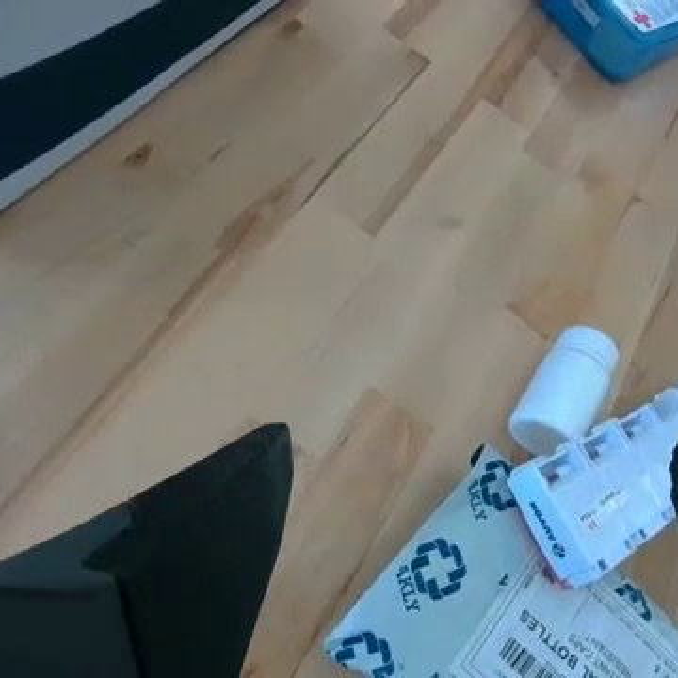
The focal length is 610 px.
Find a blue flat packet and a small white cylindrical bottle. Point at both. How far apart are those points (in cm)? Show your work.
Blue flat packet: at (629, 29), depth ≈ 47.4 cm
Small white cylindrical bottle: at (562, 385), depth ≈ 33.3 cm
Gap in the image plane ≈ 28.3 cm
Depth gap = 47.4 - 33.3 = 14.1 cm
Straight-line distance = sqrt(gap in the image plane^2 + depth gap^2) = sqrt(28.3^2 + 14.1^2) = 31.6 cm
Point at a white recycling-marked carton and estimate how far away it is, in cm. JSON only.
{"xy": [460, 603], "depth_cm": 25.9}
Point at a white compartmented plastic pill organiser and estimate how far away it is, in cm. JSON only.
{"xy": [646, 469], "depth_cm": 30.2}
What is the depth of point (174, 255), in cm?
31.8
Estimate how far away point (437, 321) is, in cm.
36.2
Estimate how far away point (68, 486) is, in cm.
26.3
